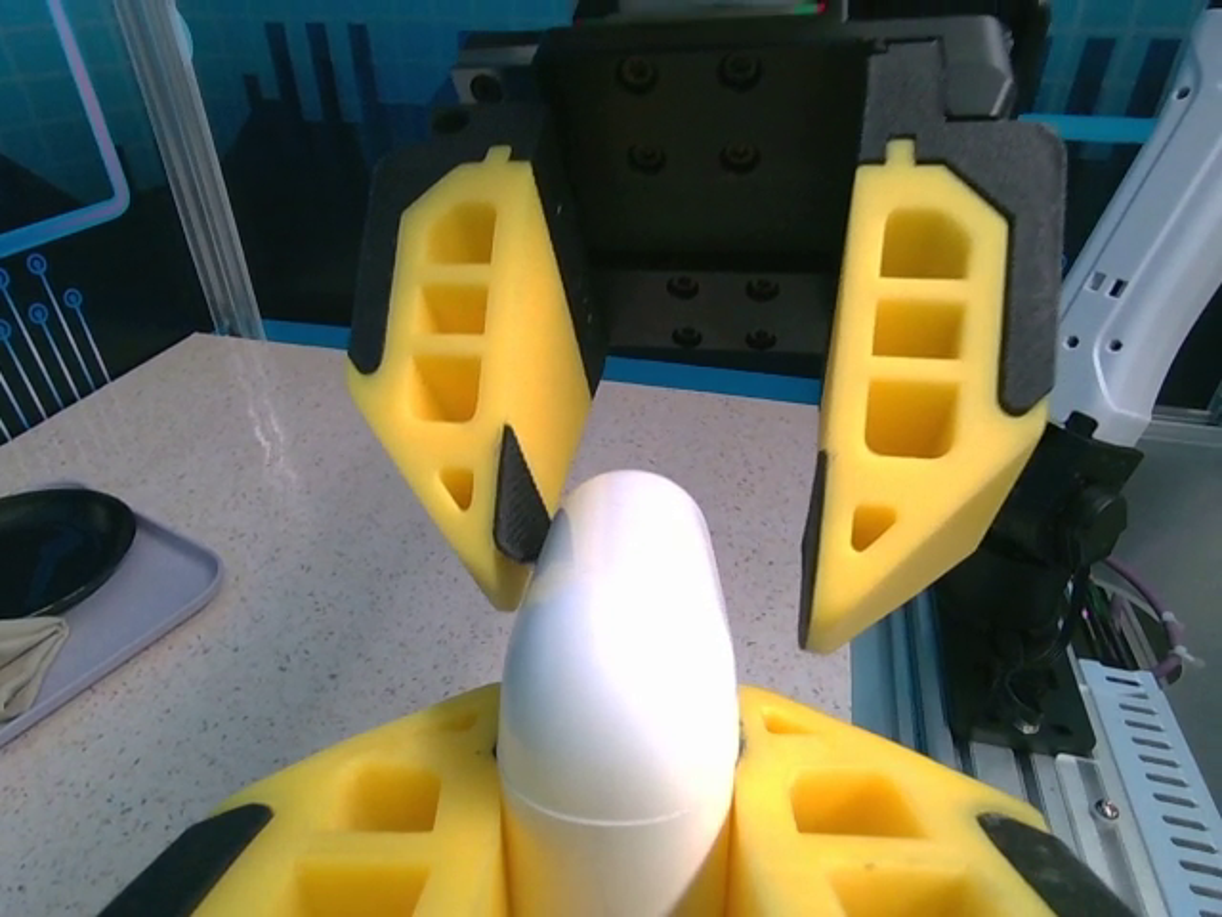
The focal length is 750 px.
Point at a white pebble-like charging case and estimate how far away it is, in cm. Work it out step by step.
Location: (615, 658)
Edges: (501, 693), (736, 693)
Apparent size = 736 - 501 = 235 px
Physical size ≈ 2.0 cm
Distance = focal length · physical size / apparent size = 750 · 2.0 / 235 = 6.4 cm
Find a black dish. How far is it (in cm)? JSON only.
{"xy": [56, 545], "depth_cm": 49.9}
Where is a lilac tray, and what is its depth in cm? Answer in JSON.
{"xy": [132, 593], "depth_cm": 47.5}
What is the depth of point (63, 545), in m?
0.499
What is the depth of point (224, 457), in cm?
61.3
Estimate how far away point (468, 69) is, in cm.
13.0
